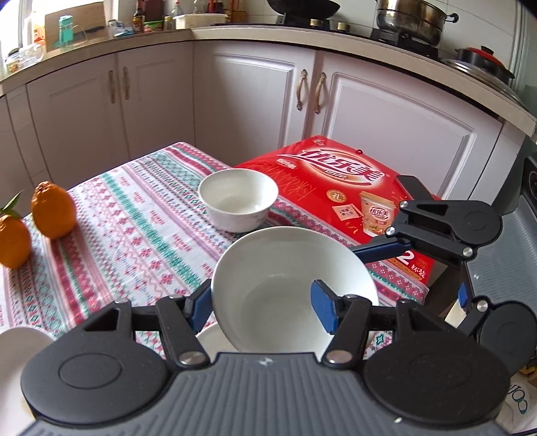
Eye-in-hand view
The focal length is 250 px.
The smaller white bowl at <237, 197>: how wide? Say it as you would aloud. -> Ten centimetres
